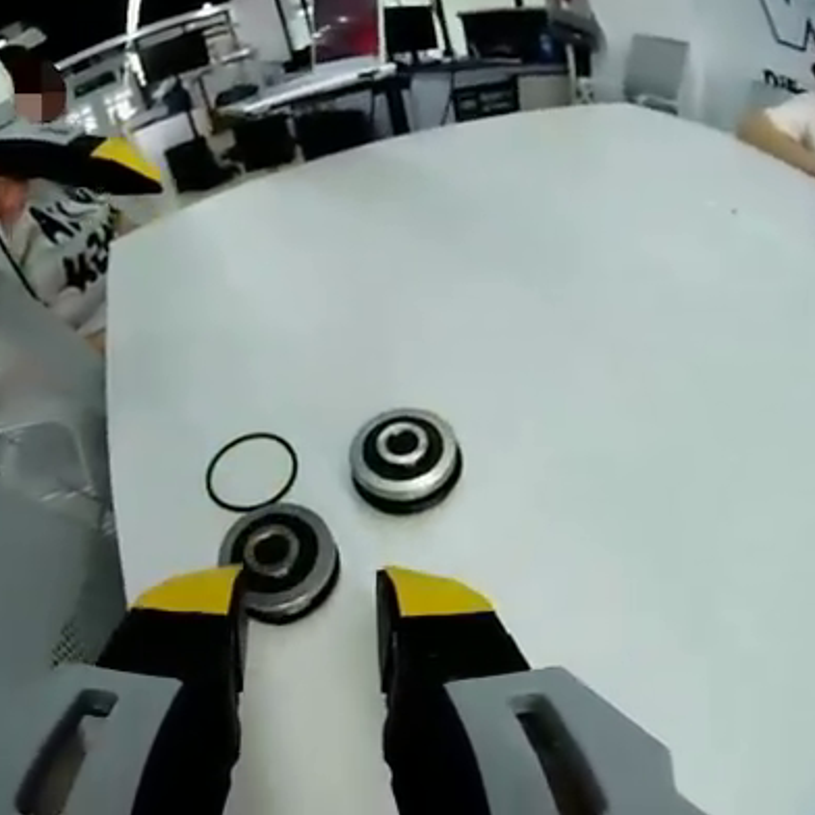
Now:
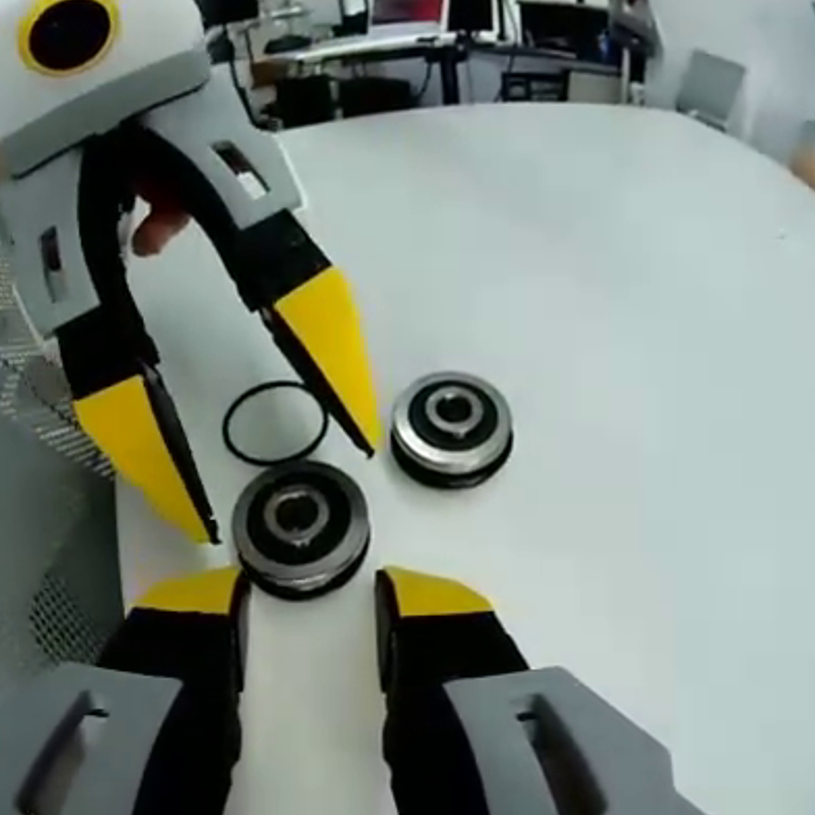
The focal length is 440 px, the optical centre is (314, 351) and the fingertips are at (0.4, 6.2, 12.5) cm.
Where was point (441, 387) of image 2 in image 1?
[390, 425]
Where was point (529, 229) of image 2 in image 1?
[473, 256]
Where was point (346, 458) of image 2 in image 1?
[313, 498]
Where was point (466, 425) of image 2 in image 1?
[415, 455]
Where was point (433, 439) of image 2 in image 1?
[387, 472]
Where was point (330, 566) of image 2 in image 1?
[306, 591]
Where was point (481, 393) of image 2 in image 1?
[427, 425]
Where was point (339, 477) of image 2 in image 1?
[308, 515]
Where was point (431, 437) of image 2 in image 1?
[385, 471]
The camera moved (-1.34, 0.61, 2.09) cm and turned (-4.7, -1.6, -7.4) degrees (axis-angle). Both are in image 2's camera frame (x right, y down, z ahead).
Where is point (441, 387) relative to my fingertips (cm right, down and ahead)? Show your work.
Match in image 1: (390, 425)
Lens distortion: small
Without the rotation = (390, 425) rotated by (4.7, 1.6, 7.4) degrees = (394, 399)
Shift in x = 394 - 441 = -47 px
Pixels from centre = 394 - 314 = 80 px
Depth = (focal length × move right - pixels from centre × move ahead) / shift = (440 × (-1.34) - 80 × 2.09) / (-47) = (-589.6 - 167.2) / (-47) = -756.8 / (-47) = 16.1 cm
Right of the camera ≈ 4.8 cm
Down from the camera ≈ 1.4 cm
Offset = (right, down, depth) - fingertips = (4.8, 1.4, 16.1) - (0.4, 6.2, 12.5) = (4.4, -4.8, 3.6) cm
Is that point where the fingertips would close? no
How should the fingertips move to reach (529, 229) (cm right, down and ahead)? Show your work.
Match in image 1: (473, 256)
Lens distortion: too large to triangulate
Depth by eye ≈ 26.8 cm
Right of the camera ≈ 14.7 cm
Down from the camera ≈ -8.4 cm
Offset = (right, down, depth) - fingertips = (14.7, -8.4, 26.8) - (0.4, 6.2, 12.5) = (14.3, -14.6, 14.3) cm
Is that point where the fingertips would close? no
